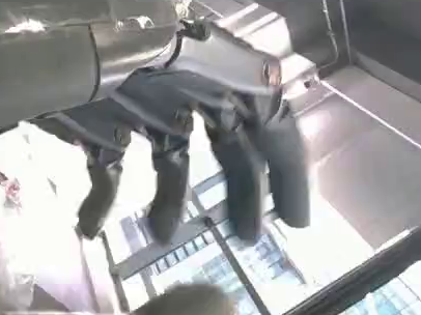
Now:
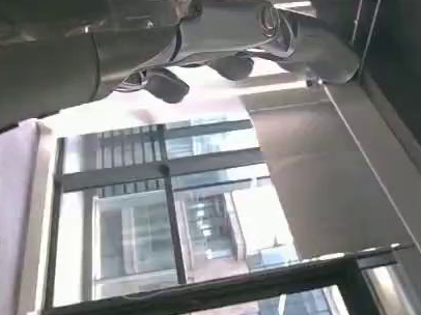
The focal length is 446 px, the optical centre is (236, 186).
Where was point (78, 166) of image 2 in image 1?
[126, 252]
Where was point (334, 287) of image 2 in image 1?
[418, 264]
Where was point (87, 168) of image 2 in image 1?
[135, 250]
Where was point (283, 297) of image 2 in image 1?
[370, 299]
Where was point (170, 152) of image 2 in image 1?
[205, 203]
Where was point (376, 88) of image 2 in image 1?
[372, 61]
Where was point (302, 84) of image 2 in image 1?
[301, 89]
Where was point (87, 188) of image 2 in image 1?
[142, 268]
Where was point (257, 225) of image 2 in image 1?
[316, 236]
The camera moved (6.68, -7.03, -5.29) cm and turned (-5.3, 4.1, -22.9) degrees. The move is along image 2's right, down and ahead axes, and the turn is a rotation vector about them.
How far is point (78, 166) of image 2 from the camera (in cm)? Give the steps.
Same point in image 1: (126, 252)
Lens distortion: small
Without the rotation = (126, 252) rotated by (5.3, -4.1, 22.9) degrees = (84, 157)
Shift in y = 157 − 166 = -9 px, too small to triangulate
Estimated depth ≈ 389.1 cm
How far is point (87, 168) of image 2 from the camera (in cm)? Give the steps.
Same point in image 1: (135, 250)
Lens distortion: small
Without the rotation = (135, 250) rotated by (5.3, -4.1, 22.9) degrees = (93, 159)
Shift in y = 159 − 168 = -9 px, too small to triangulate
Estimated depth ≈ 388.0 cm
